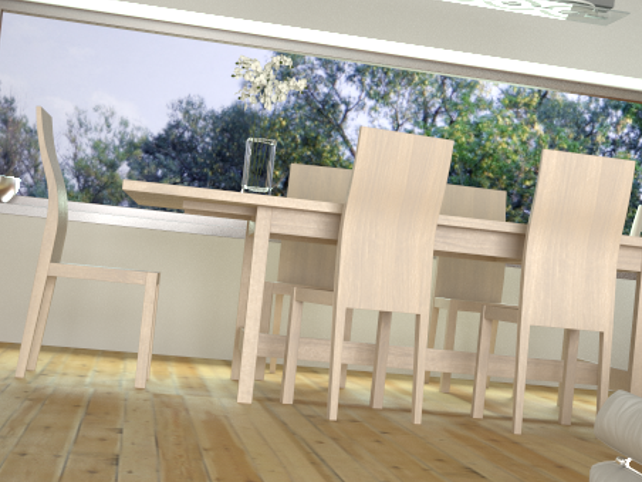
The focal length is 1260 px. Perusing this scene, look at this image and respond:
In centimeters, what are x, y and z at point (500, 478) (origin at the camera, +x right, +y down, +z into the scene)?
(48, 63, 333)

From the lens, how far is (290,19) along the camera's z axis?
6751 mm

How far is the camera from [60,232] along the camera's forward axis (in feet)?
16.4

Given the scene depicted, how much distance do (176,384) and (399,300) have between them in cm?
113

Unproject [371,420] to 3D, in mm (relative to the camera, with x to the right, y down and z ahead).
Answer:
(179, 633, 4456)

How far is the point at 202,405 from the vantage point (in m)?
4.44

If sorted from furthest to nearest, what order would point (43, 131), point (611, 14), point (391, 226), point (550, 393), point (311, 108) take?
point (311, 108), point (550, 393), point (611, 14), point (43, 131), point (391, 226)

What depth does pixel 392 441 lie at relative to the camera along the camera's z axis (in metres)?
3.91

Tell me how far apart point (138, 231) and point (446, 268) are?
1.61 metres

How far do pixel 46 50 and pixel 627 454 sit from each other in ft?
16.7

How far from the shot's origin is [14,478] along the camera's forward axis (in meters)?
2.76

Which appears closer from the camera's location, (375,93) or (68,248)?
(68,248)

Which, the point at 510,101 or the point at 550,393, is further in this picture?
the point at 510,101

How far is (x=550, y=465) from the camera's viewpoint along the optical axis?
3.66m

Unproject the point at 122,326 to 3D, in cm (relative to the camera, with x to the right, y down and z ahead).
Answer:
(-101, 44, 661)

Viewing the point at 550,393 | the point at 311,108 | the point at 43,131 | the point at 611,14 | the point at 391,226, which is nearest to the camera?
the point at 391,226

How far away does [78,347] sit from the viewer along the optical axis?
6.58 metres

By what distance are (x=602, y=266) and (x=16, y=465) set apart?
7.79 ft

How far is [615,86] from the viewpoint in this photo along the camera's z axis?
7.36 m

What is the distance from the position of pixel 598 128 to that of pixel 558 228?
10.3 feet

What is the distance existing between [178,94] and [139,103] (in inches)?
8.3

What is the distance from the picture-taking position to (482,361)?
4.84 meters

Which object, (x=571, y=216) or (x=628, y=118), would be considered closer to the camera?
(x=571, y=216)
